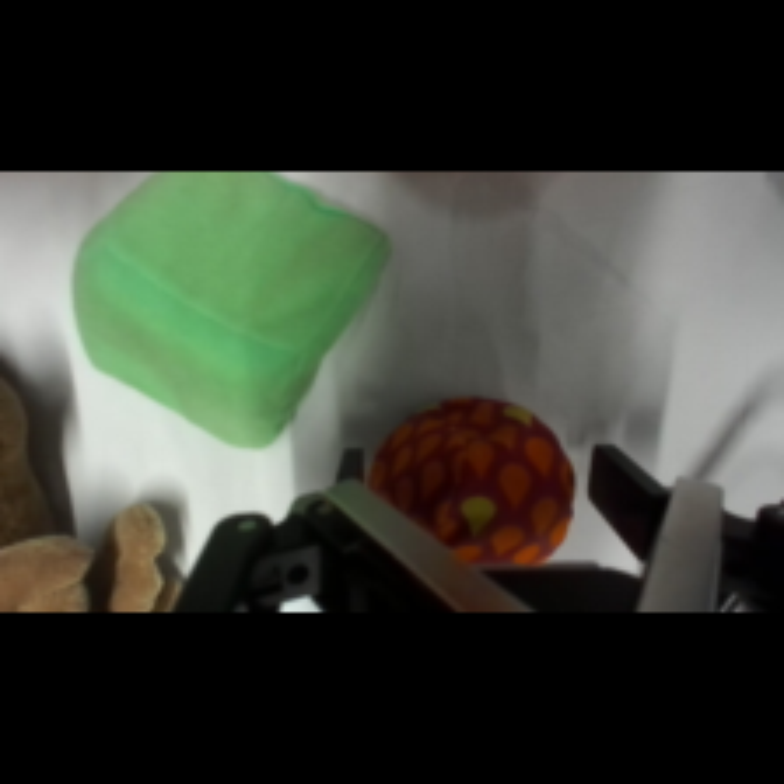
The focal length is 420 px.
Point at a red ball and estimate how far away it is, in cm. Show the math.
Location: (474, 484)
Opposite edges: (411, 418), (562, 538)
Size in the image = √((562 − 411)² + (538 − 418)²) = 193 px
Real size ≈ 6.6 cm
Depth = focal length × real size ÷ size in the image = 420 × 6.6 ÷ 193 = 14.4 cm
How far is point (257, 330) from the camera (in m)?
0.128
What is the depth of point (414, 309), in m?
0.171
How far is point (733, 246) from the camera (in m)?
0.164
